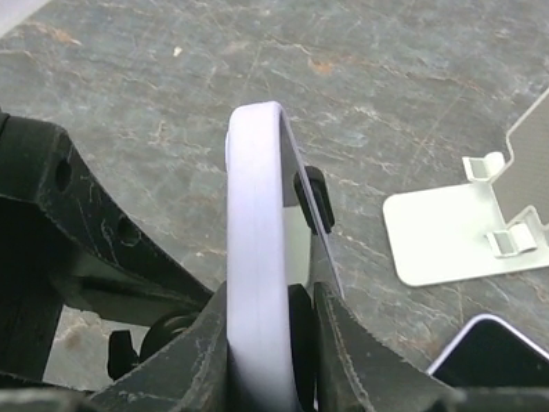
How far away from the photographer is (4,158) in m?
0.119

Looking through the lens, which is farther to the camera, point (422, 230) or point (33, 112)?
point (33, 112)

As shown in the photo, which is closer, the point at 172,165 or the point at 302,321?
the point at 302,321

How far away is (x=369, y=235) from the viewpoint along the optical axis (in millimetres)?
364

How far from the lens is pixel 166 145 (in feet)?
1.378

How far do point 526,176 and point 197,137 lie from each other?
9.35 inches

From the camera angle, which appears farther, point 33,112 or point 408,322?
point 33,112

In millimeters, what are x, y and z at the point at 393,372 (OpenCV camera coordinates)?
(19, 27, 85)

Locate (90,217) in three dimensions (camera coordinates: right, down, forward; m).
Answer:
(-0.047, 0.003, 0.139)

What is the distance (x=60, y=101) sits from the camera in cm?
45.6

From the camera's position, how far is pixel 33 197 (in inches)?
4.58

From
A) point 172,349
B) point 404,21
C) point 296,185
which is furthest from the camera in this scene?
point 404,21

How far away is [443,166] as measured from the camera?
1.251ft

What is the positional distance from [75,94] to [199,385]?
16.73 inches

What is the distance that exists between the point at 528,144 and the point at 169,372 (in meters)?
0.269

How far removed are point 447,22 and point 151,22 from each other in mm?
256

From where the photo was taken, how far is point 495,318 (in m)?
0.317

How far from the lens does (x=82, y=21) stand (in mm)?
500

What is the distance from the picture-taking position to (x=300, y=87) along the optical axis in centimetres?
43.1

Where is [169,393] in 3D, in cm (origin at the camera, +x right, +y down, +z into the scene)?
(-1.5, 2.7, 7.8)

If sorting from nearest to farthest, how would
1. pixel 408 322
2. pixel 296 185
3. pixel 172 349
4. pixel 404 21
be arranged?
pixel 172 349
pixel 296 185
pixel 408 322
pixel 404 21

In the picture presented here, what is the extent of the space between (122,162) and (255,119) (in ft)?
1.037

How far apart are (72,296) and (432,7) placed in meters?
0.393
